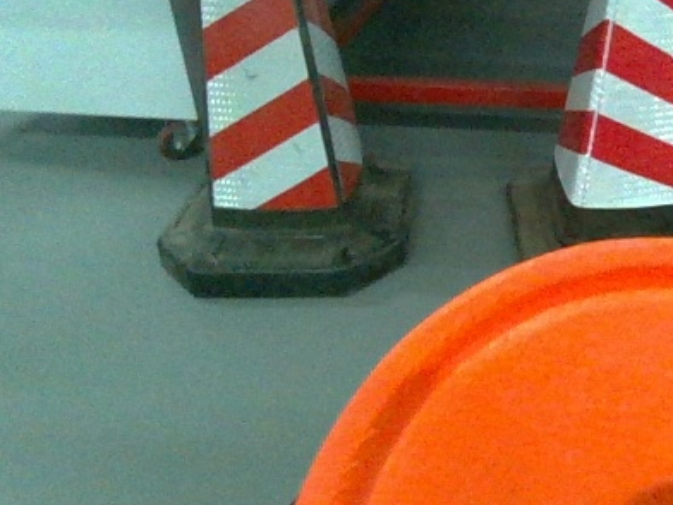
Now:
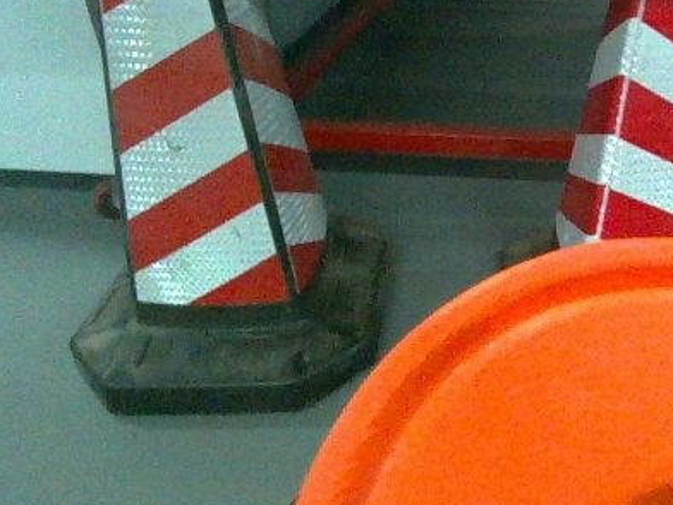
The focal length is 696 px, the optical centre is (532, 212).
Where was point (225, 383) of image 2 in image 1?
[287, 269]
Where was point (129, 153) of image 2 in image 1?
[214, 81]
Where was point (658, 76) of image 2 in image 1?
[636, 21]
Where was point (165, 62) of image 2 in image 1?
[248, 5]
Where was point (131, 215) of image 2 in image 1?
[212, 133]
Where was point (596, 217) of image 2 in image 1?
[587, 138]
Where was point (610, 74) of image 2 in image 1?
[597, 22]
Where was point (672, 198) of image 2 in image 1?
[648, 122]
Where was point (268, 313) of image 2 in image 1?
[319, 217]
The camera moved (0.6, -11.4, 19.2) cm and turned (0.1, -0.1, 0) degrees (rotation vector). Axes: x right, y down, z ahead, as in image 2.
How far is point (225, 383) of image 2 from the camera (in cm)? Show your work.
Match in image 1: (287, 269)
Lens distortion: small
Without the rotation = (287, 269) rotated by (-0.1, 0.1, 0) degrees = (288, 270)
Disparity in y = 270 - 383 = -113 px
Pixels from centre = 270 - 212 = 58 px
Depth = (focal length × move down - pixels from centre × move ahead) / disparity = (696 × (-11.4) - 58 × 19.2) / (-113) = (-7934.4 - 1113.6) / (-113) = -9048 / (-113) = 80.1 cm
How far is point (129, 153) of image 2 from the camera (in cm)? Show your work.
Match in image 1: (214, 81)
Lens distortion: small
Without the rotation = (214, 81) rotated by (-0.1, 0.1, 0) degrees = (216, 82)
Disparity in x = 216 - 129 = 87 px
Pixels from centre = 216 - 532 = -316 px
Depth = (focal length × move right - pixels from centre × move ahead) / disparity = (696 × 0.6 - (-316) × 19.2) / 87 = (417.6 - (-6067.2)) / 87 = 6484.8 / 87 = 74.5 cm
